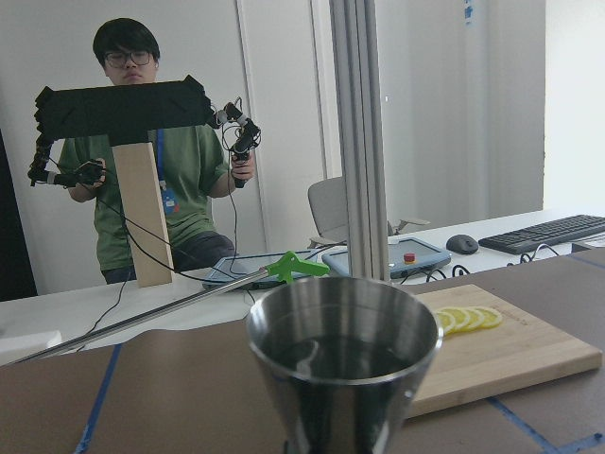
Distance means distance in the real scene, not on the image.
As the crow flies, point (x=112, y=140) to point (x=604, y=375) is 113.7 centimeters.
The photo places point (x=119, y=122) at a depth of 114.5 centimeters.
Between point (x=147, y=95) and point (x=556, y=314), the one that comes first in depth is point (x=556, y=314).
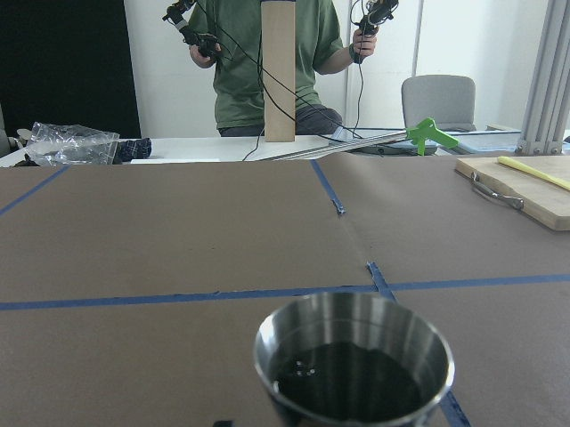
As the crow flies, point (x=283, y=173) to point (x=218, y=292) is 32.8 centimeters.
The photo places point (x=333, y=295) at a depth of 12.4 centimeters.
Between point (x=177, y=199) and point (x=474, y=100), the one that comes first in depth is point (x=177, y=199).
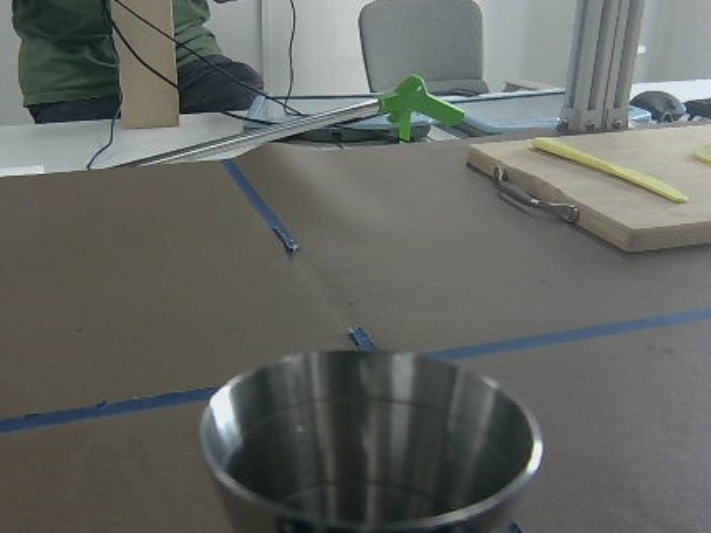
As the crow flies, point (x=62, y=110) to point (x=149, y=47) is 36.2 centimeters.
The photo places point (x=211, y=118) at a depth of 133.5 centimeters.
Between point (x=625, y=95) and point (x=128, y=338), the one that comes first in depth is point (x=128, y=338).
